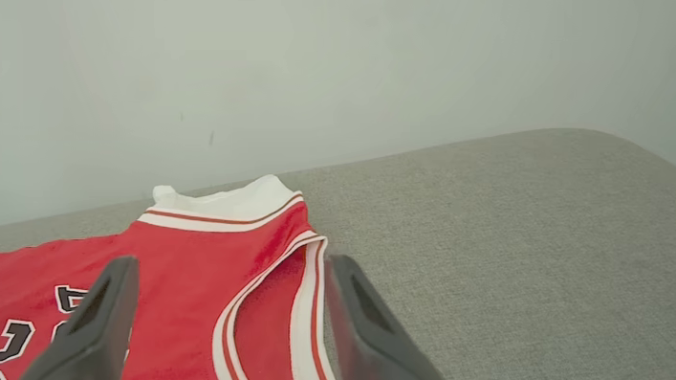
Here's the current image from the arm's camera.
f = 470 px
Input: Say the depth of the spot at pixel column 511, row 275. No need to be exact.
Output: 32 cm
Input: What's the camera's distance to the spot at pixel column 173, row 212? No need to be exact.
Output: 38 cm
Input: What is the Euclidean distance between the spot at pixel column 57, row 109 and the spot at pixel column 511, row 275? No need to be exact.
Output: 54 cm
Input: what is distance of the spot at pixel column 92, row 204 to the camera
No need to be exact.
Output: 62 cm
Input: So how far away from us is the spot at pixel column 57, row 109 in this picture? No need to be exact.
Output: 55 cm
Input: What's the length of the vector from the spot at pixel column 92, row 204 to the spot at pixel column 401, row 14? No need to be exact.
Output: 48 cm
